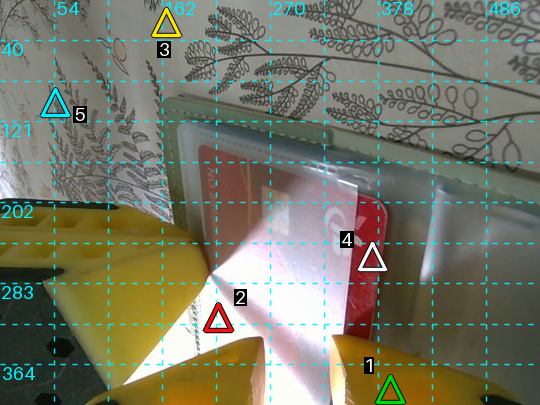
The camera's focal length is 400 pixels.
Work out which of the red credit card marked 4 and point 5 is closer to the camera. red credit card marked 4
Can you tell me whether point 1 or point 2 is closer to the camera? point 1
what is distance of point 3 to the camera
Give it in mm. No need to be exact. 111
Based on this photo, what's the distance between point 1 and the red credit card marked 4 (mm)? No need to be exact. 25
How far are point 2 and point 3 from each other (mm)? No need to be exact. 93
